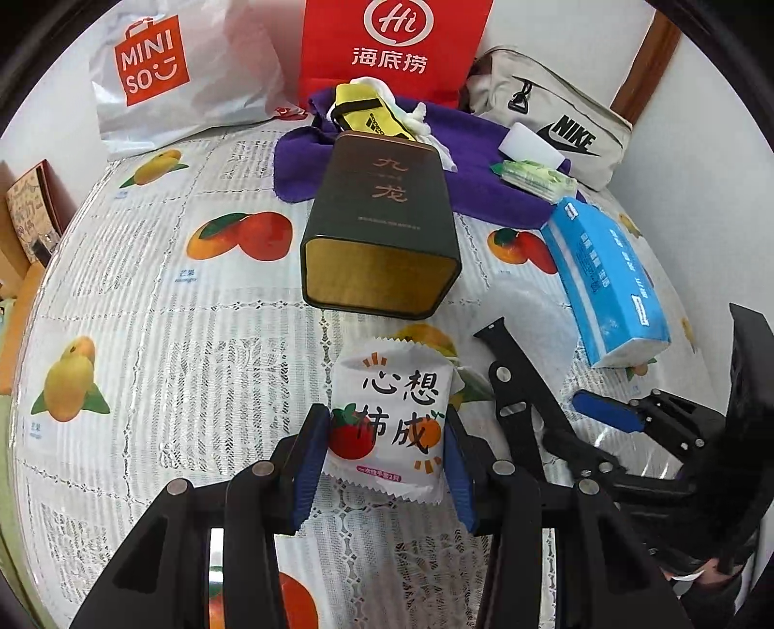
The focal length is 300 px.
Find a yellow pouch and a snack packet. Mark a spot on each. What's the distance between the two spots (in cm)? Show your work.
Yellow pouch: at (358, 110), depth ≈ 21.1 cm
Snack packet: at (391, 387), depth ≈ 11.5 cm
Offset across the image ≈ 22.6 cm
Depth offset = 21.1 − 11.5 = 9.6 cm
Straight-line distance = √(offset across the image² + depth offset²) = √(22.6² + 9.6²) = 24.6 cm
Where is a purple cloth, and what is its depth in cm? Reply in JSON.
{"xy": [479, 193], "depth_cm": 23.1}
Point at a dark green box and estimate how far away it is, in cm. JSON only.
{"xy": [380, 249], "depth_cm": 13.3}
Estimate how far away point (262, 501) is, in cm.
6.3
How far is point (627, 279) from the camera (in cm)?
18.0
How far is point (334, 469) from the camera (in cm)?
11.2
